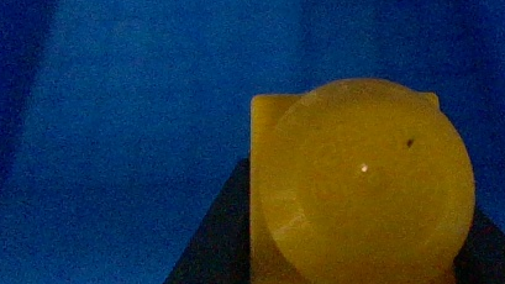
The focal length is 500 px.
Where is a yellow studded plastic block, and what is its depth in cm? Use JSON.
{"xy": [363, 179], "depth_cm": 6.2}
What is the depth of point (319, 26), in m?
0.345
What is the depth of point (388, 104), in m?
0.069
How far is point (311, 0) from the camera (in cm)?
35.6
